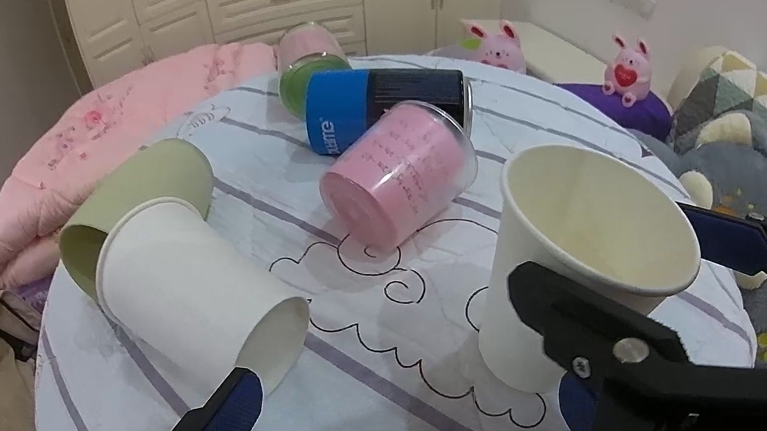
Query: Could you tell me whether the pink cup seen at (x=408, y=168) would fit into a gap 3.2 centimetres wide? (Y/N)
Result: N
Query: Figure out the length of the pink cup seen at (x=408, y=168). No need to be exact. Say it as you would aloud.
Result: eight centimetres
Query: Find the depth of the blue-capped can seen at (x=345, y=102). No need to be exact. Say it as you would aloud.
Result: twenty-two centimetres
